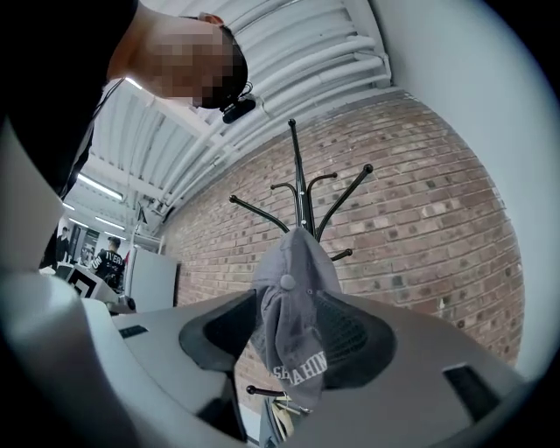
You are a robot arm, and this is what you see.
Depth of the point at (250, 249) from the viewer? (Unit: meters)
about 0.802 meters
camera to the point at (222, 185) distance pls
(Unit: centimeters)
about 135.8 centimeters
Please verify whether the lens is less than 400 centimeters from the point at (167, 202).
yes
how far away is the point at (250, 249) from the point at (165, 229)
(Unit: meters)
about 3.046 meters
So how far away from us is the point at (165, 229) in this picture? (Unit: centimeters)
about 250.7 centimeters
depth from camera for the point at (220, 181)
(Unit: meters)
about 1.454 meters
